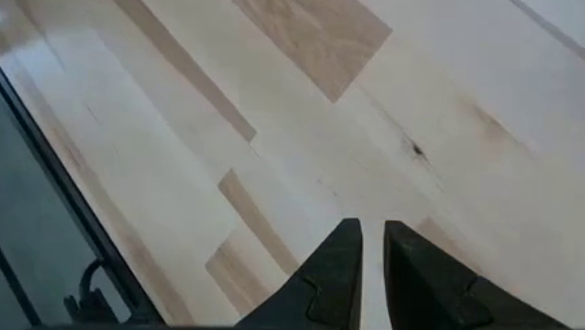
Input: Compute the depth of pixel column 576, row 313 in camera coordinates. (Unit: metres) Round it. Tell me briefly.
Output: Roughly 0.17 meters.
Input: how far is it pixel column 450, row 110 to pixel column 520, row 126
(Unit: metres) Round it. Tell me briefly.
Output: They're about 0.03 meters apart.
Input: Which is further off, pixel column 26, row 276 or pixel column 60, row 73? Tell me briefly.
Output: I think pixel column 26, row 276.
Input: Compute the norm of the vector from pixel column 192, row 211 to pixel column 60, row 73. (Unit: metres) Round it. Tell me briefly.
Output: Roughly 0.17 meters in a straight line.
